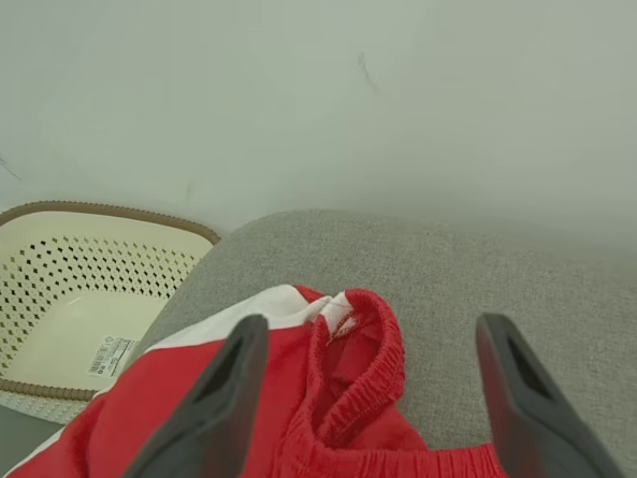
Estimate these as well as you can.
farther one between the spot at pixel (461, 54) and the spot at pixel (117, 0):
The spot at pixel (117, 0).
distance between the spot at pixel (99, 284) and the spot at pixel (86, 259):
3.7 centimeters.
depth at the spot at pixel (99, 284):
66.9 centimeters.
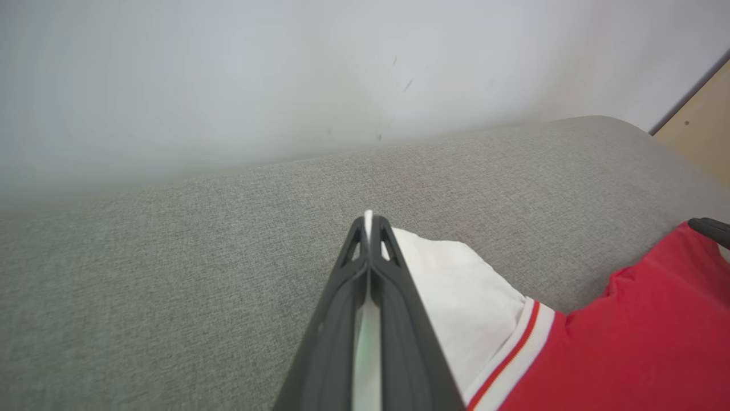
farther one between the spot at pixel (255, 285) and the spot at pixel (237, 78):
The spot at pixel (237, 78).
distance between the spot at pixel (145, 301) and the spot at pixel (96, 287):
3.0 centimeters.
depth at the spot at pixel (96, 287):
14.7 centimeters.
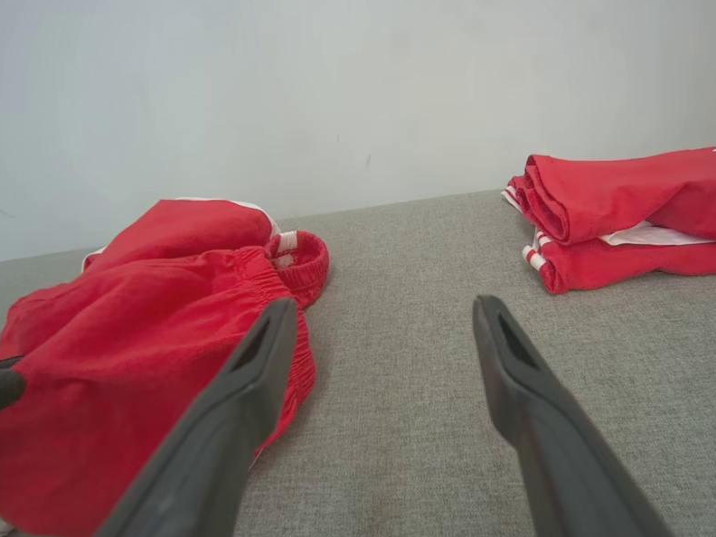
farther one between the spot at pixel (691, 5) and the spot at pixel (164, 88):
The spot at pixel (164, 88).
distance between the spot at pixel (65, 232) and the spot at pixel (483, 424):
69.5 centimeters.
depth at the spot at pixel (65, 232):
67.9 centimeters.
